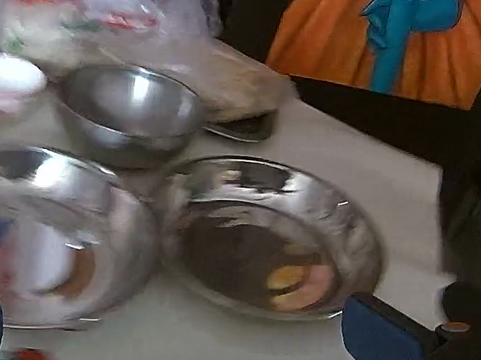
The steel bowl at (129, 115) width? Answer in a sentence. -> It's about 116 millimeters across.
